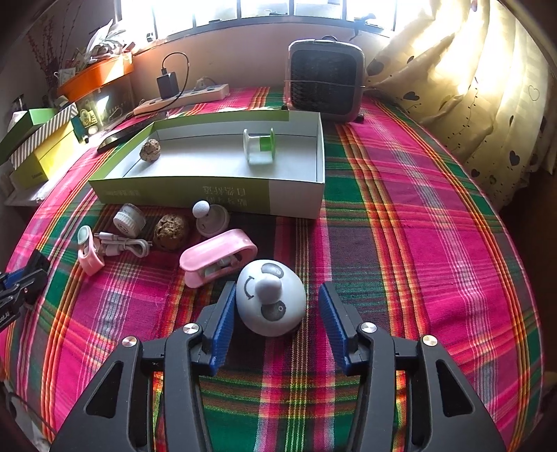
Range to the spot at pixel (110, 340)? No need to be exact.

About 10 centimetres

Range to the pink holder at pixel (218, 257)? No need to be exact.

About 12 centimetres

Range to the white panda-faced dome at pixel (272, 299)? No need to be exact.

About 10 centimetres

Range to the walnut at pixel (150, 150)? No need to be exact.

About 21 centimetres

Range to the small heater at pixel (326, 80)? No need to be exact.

About 24 centimetres

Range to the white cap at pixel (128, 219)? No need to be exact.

About 14 centimetres

